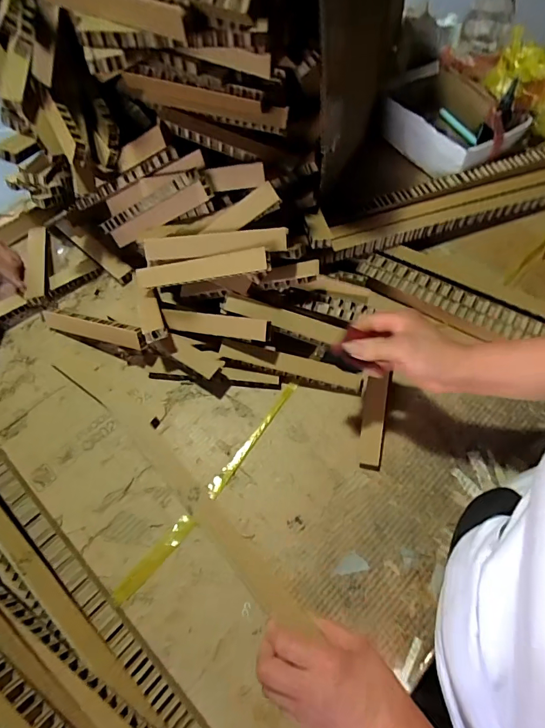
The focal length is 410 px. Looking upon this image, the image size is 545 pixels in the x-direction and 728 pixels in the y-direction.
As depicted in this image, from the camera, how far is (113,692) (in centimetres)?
41.3

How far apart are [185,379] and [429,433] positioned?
1.139 feet

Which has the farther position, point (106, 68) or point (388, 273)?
point (388, 273)

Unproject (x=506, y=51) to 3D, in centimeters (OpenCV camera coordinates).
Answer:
(41.2, -55.0, 72.9)

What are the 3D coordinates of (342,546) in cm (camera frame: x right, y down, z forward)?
(8.5, 22.1, 49.7)

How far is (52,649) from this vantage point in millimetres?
409

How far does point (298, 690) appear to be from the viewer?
0.359 metres

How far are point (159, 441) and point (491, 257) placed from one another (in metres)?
0.589

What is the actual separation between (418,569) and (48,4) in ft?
2.534

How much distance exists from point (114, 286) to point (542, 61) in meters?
0.819

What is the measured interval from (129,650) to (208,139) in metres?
0.622

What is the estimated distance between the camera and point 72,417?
57.7 centimetres

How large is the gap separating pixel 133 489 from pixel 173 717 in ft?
0.788

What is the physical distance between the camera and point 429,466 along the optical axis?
1.747 feet

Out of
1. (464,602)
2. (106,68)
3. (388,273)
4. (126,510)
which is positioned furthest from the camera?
(388,273)

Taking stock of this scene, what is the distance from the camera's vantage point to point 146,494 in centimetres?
51.8

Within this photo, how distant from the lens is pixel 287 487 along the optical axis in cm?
53.1

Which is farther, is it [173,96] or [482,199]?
[482,199]

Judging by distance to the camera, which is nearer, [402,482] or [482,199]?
[402,482]

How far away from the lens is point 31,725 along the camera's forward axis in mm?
340

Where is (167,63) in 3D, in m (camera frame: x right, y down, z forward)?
(-0.129, -0.368, 0.506)

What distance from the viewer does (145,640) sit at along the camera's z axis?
459 millimetres

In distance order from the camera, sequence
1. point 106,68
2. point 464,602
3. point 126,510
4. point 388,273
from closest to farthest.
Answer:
point 464,602 < point 106,68 < point 126,510 < point 388,273
